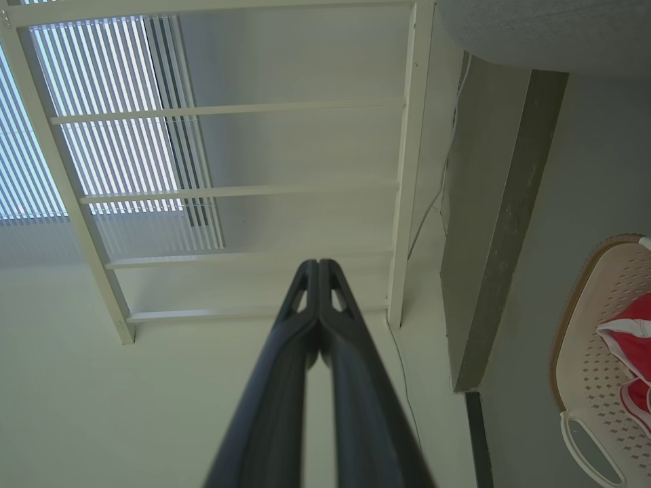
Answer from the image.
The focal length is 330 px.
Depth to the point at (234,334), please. Approximately 1.047 m.
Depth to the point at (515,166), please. Approximately 0.682 m.
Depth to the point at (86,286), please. Approximately 1.077 m.
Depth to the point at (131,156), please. Approximately 0.825 m.
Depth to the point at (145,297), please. Approximately 1.054 m.
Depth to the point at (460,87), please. Approximately 0.879 m.
